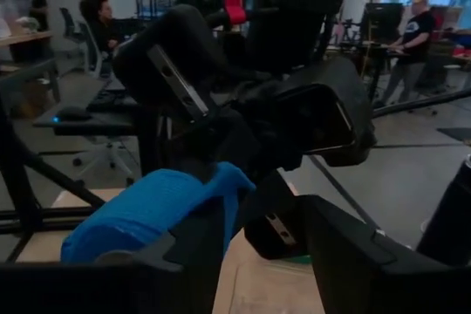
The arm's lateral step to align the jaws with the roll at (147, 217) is 1.4 in left.
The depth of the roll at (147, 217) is 3.4 in.
